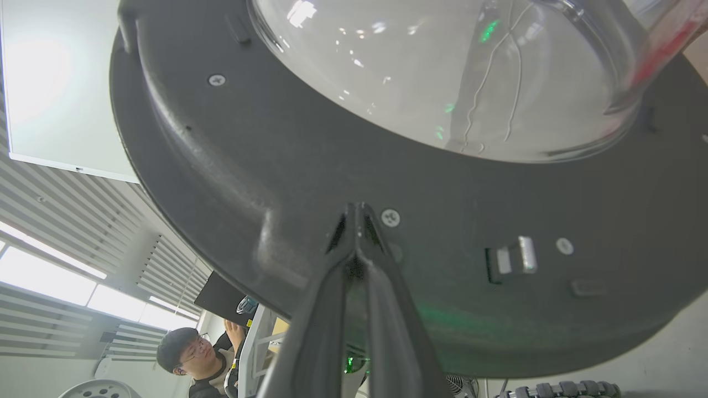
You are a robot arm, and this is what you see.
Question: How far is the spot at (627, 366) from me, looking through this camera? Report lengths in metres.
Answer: Estimated at 0.404m.

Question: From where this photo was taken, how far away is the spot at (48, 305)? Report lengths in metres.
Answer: Approximately 2.035m.

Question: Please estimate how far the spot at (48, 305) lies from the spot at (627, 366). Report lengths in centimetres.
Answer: Close to 334.5cm.

